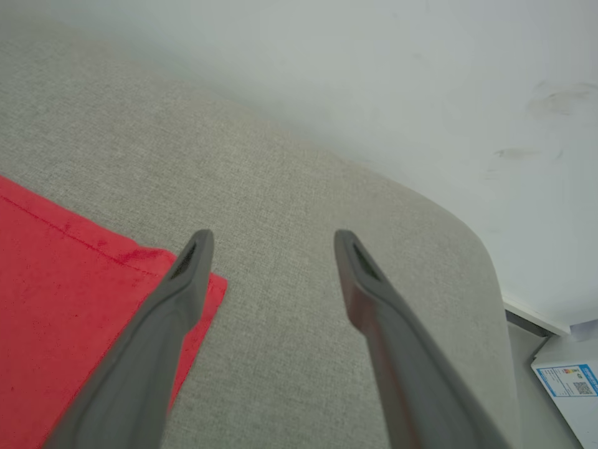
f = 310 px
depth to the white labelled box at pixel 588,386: 0.687 meters
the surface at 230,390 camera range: 0.179 meters
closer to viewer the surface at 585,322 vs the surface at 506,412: The surface at 506,412
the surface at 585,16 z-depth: 0.327 meters
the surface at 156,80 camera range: 0.292 meters
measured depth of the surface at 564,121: 0.412 meters
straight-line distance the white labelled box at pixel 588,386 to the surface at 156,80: 1.003 meters
